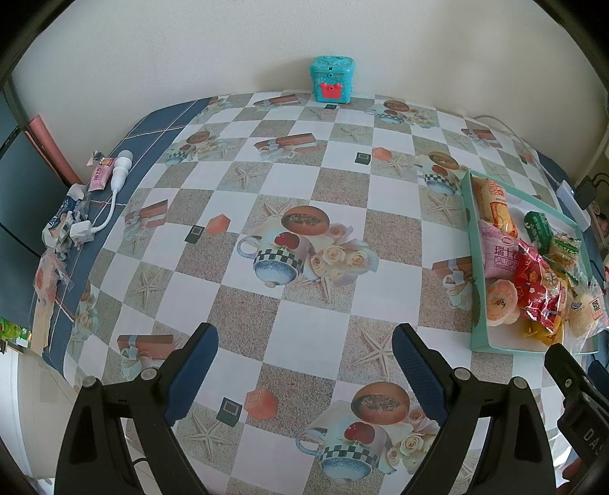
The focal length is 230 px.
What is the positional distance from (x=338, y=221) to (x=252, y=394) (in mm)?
195

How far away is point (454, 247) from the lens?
0.23 metres

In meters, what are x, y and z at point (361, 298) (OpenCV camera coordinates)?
(0.054, 0.034, 0.212)

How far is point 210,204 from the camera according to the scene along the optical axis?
0.28 meters

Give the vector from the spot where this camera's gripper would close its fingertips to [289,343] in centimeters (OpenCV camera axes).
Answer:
(-1.2, 3.8, 6.9)

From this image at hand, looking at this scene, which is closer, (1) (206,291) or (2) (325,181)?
(1) (206,291)

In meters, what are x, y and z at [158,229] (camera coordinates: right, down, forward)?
(-0.199, -0.044, 0.274)

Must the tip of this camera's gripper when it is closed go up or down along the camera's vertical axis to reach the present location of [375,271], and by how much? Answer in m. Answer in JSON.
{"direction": "up", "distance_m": 0.025}

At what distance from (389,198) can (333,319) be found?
159 millimetres

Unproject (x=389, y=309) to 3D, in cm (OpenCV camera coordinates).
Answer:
(8.0, 4.5, 20.4)

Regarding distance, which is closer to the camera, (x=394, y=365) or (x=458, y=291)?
(x=394, y=365)

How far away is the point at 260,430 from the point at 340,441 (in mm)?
70

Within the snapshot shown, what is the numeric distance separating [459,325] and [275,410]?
0.19 metres

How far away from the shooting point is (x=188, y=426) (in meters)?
0.16

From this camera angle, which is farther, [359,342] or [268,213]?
[268,213]

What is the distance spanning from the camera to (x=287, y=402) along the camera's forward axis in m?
0.17

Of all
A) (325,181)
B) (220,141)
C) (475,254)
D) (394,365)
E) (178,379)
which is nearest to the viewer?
(178,379)

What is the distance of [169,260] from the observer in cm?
25.0

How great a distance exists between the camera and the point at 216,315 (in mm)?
216

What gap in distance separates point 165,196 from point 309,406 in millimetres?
336

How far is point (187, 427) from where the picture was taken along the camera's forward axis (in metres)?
0.16

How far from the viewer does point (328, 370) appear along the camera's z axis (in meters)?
0.19

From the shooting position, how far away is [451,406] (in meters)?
0.06

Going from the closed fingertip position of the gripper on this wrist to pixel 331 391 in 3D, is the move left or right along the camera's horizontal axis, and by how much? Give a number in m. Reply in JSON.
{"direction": "right", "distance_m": 0.024}

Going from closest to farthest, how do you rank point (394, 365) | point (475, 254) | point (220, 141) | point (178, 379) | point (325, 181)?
point (178, 379)
point (394, 365)
point (475, 254)
point (325, 181)
point (220, 141)

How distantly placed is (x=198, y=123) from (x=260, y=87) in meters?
0.17

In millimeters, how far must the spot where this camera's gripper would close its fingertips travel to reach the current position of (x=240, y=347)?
101
